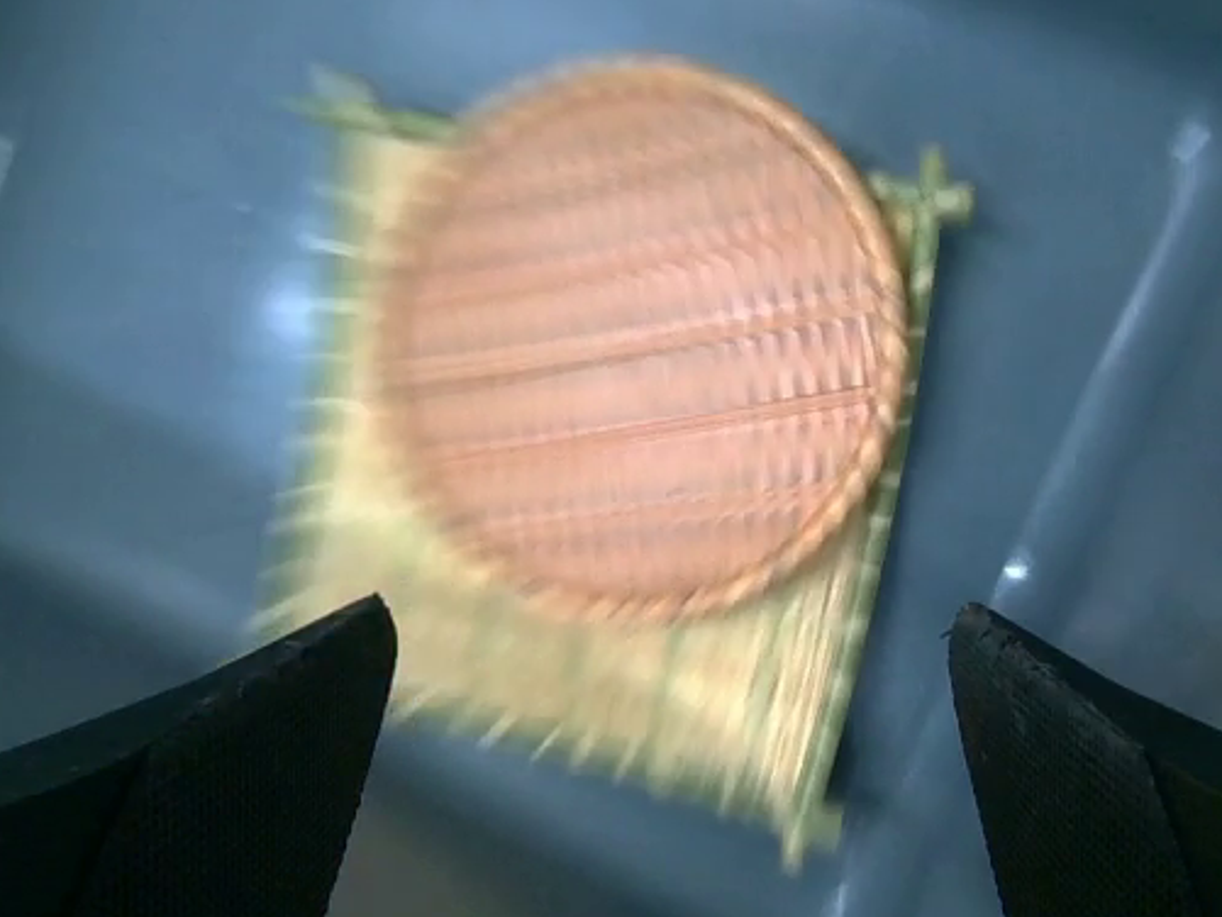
the orange-brown disc measured width = 17.8cm
